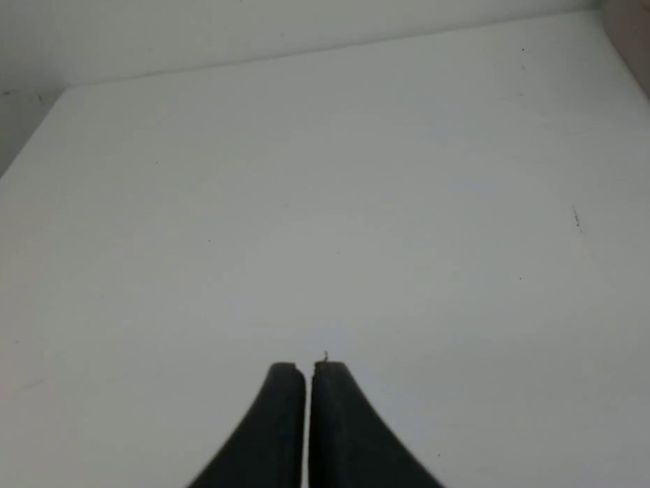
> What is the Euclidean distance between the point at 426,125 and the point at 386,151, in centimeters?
4.0
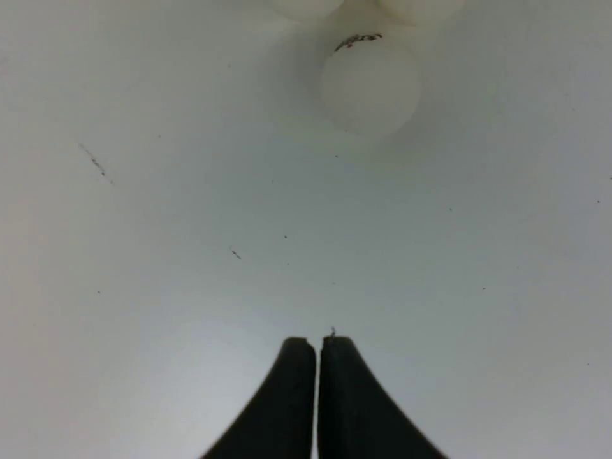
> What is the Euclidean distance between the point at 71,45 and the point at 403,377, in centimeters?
20.2
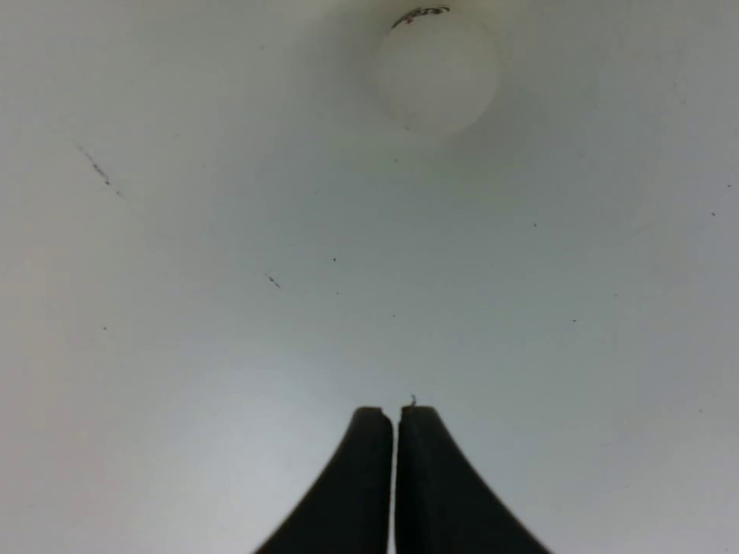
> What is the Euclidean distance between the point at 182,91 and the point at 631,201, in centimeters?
16.4
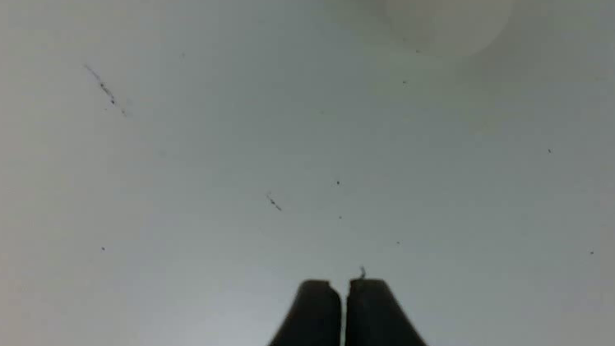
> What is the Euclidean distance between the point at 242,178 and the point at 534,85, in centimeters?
10.5
